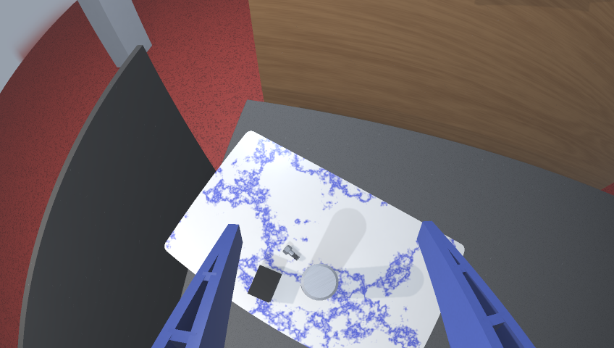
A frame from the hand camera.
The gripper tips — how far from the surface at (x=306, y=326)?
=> Roughly 0.425 m.
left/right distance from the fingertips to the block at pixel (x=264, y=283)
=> 0.082 m left.
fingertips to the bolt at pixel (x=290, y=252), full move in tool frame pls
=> 0.039 m left, 0.302 m down and 0.268 m forward.
